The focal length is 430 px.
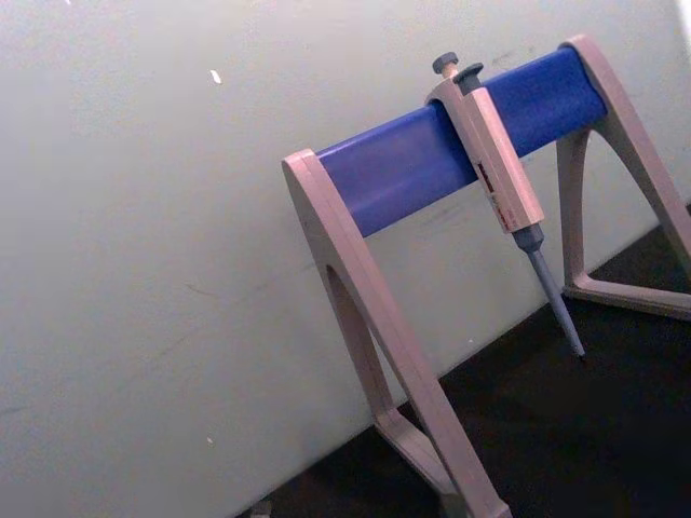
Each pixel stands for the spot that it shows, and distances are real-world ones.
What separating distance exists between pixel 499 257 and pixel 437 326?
10.0 centimetres

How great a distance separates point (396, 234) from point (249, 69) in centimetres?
19.3

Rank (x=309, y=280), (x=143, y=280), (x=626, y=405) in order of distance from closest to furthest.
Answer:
(x=626, y=405) → (x=143, y=280) → (x=309, y=280)

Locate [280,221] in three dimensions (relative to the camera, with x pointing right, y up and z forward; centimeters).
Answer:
(-5.8, 2.7, 37.1)

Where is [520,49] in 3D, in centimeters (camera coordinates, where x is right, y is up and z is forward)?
(17.3, 20.3, 42.0)

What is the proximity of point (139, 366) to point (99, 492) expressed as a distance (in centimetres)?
11.8

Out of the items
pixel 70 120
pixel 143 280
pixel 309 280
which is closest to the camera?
pixel 70 120

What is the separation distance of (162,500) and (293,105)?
1.211 feet

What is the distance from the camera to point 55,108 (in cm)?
29.9

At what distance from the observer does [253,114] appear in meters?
0.35

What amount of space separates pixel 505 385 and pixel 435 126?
0.21 meters

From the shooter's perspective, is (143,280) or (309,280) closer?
(143,280)

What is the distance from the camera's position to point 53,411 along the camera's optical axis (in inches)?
13.28

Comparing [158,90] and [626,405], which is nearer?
[626,405]

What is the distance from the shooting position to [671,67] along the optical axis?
1.596 ft

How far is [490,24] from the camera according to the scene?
40.4 centimetres

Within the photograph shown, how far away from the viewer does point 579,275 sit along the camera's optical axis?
1.259ft

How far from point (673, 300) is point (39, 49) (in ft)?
1.59

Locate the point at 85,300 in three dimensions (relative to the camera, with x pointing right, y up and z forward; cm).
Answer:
(-20.5, -3.8, 33.0)

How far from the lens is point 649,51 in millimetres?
471

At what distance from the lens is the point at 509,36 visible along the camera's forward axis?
41.3 cm

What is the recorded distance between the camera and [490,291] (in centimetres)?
45.3
